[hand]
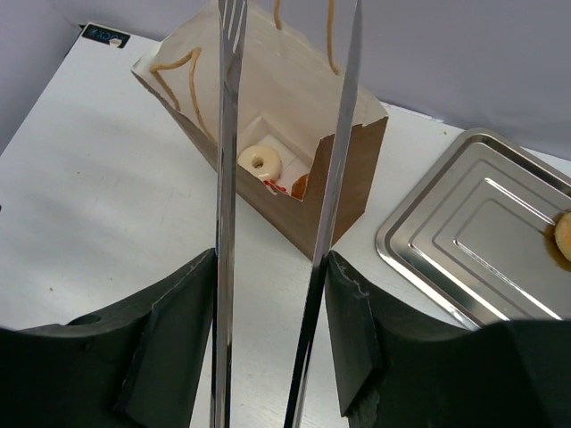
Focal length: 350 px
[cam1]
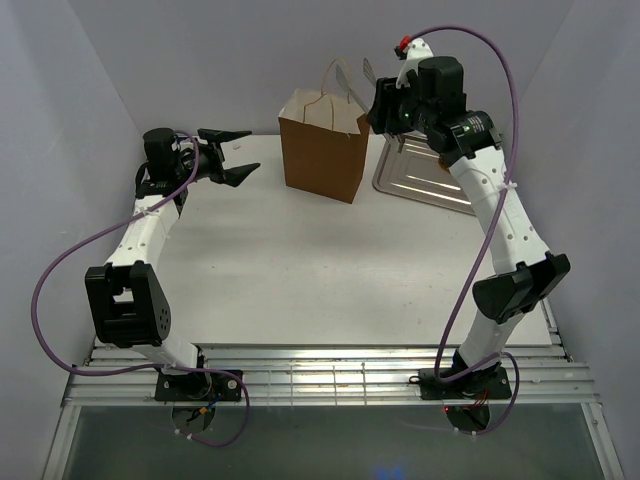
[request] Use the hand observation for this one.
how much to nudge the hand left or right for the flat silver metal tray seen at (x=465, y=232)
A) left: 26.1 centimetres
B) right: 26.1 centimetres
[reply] B
